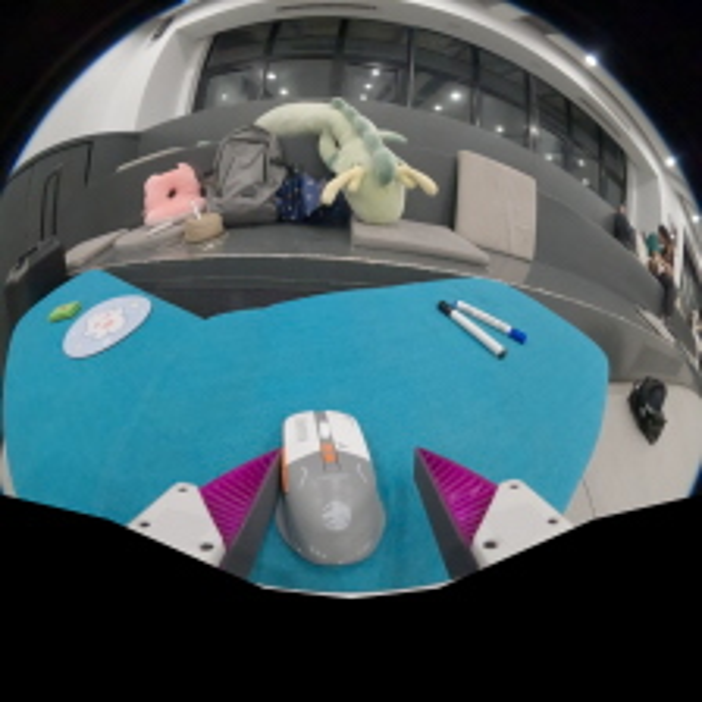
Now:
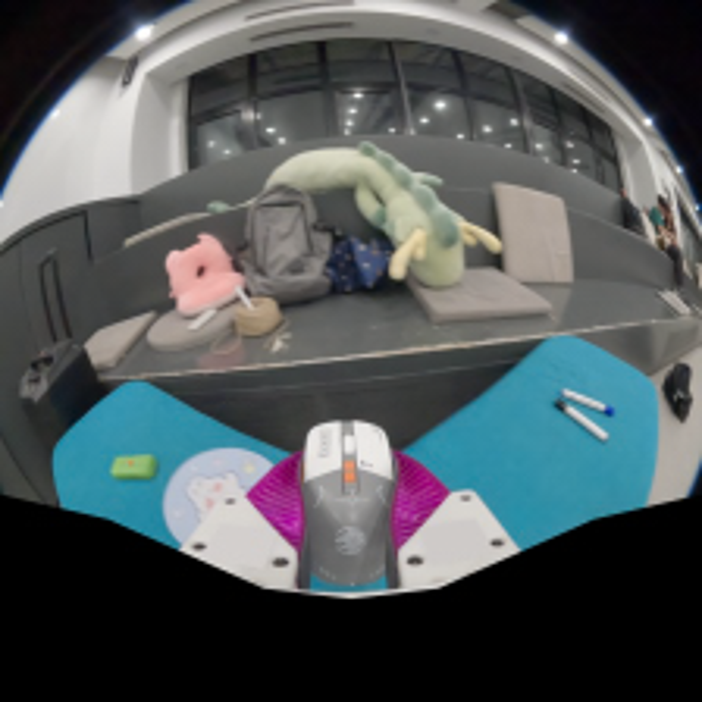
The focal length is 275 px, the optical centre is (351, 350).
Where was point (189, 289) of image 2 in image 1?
[158, 206]
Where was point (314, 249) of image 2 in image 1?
[268, 179]
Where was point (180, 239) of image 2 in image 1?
[161, 166]
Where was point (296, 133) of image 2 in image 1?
[298, 92]
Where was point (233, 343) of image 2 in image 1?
[176, 246]
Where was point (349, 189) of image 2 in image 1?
[315, 136]
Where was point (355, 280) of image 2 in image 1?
[299, 211]
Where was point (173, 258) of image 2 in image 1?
[152, 181]
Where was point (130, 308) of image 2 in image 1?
[109, 226]
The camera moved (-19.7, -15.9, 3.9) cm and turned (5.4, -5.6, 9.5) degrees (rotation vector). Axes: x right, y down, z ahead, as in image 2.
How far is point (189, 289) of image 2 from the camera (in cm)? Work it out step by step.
Same point in image 1: (158, 206)
Lens distortion: too large to triangulate
Depth ≈ 92.2 cm
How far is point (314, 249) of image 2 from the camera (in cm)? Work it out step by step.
Same point in image 1: (268, 179)
Lens distortion: too large to triangulate
Depth ≈ 92.7 cm
